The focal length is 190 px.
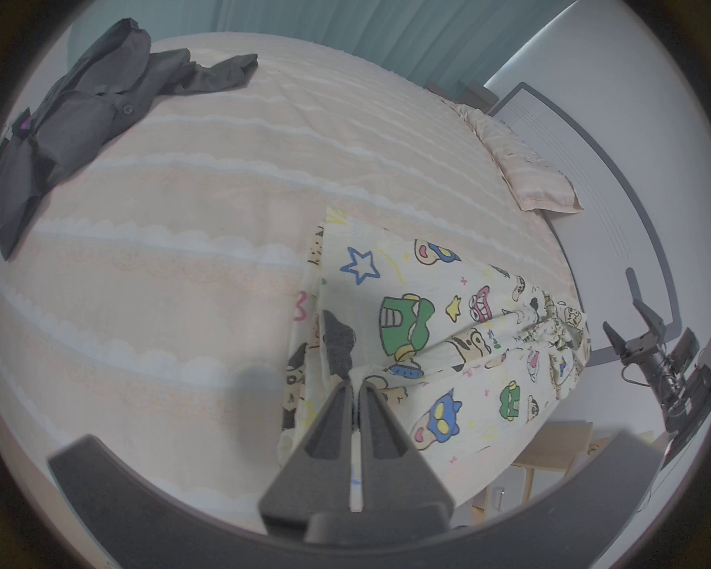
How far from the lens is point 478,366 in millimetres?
140

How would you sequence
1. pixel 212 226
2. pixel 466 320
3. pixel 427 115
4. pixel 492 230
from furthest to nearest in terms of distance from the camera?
pixel 427 115, pixel 492 230, pixel 466 320, pixel 212 226

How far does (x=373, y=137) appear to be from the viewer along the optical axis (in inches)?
8.88

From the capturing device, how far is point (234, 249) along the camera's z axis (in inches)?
4.42

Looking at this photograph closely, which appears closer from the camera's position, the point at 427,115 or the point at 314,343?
the point at 314,343

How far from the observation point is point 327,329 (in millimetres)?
102

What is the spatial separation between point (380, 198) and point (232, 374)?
0.188m

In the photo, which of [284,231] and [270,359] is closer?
[270,359]

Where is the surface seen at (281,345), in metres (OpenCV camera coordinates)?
(-0.041, 0.035, 0.103)

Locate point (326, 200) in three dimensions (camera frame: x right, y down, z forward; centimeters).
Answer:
(-2.3, -7.2, 15.4)

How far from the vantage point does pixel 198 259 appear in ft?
0.329

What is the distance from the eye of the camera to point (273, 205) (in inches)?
5.26

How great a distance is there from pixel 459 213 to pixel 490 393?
0.228m

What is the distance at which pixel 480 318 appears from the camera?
16.1cm

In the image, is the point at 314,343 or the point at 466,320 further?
the point at 466,320

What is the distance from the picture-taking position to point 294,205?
14.1 centimetres

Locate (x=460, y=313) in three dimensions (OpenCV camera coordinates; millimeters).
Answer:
(91, 24, 150)

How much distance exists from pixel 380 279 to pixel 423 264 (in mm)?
45

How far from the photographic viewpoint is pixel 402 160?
0.758ft

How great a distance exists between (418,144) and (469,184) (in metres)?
0.122

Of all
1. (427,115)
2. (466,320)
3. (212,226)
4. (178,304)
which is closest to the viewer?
(178,304)

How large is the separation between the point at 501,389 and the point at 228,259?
0.267m

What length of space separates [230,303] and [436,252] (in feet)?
0.531
